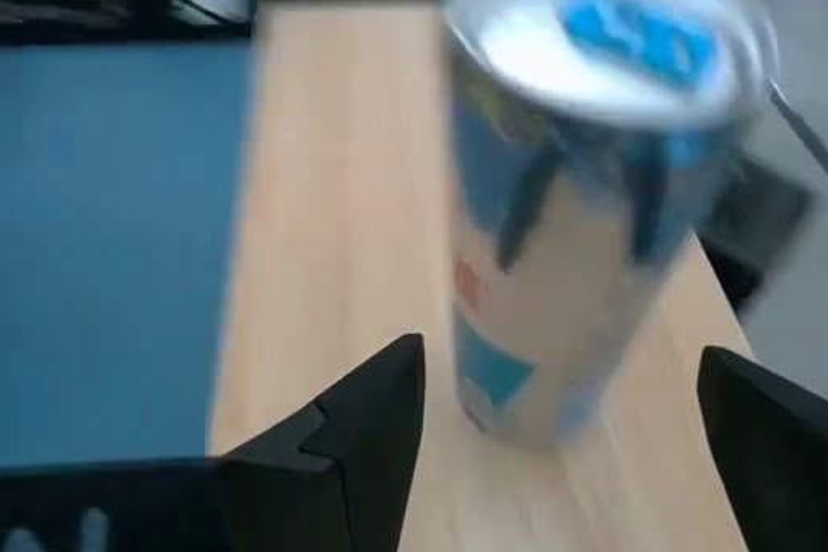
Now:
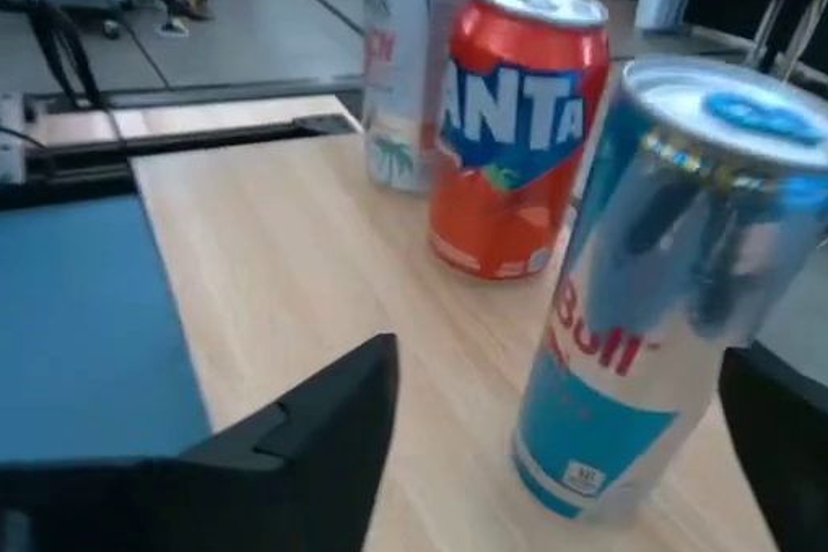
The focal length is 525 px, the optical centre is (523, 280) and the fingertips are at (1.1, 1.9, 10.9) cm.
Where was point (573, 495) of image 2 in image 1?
[482, 415]
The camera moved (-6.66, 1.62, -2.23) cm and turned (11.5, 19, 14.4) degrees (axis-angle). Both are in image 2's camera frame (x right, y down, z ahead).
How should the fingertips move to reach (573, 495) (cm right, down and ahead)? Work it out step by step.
Match in image 1: (482, 415)
Lens distortion: small
With the camera's turn undone = (482, 415) rotated by (-11.5, -19, -14.4) degrees = (342, 582)
Shift in x = 342 - 573 = -231 px
Pixels from centre = 342 - 523 = -181 px
Depth = (focal length · move right - pixels from centre · move ahead) / shift = (525 · (-6.66) - (-181) · (-2.23)) / (-231) = (-3496.5 - 403.63) / (-231) = -3900.13 / (-231) = 16.9 cm
Right of the camera = (x - centre x) · depth / focal length = (573 - 523) · 16.9 / 525 = 1.6 cm
Down from the camera = (y - centre y) · depth / focal length = (495 - 280) · 16.9 / 525 = 6.9 cm
From the fingertips = (right, down, depth) - fingertips = (1.6, 6.9, 16.9) - (1.1, 1.9, 10.9) = (0.5, 5.0, 6.0) cm
Between the fingers? no
